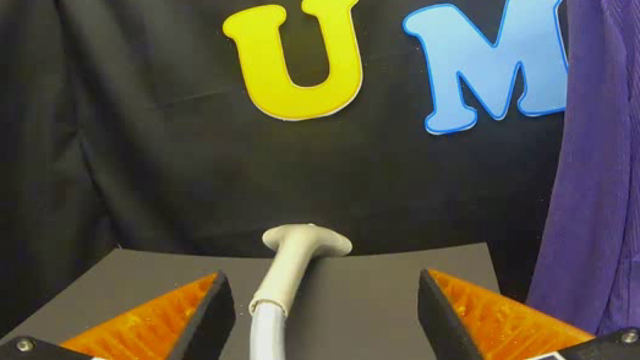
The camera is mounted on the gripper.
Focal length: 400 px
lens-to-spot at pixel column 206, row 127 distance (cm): 87
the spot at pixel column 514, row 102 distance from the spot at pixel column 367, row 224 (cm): 45
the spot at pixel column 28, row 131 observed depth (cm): 75
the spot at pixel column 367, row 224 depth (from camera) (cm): 92
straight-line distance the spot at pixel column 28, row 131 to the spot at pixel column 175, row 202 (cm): 41
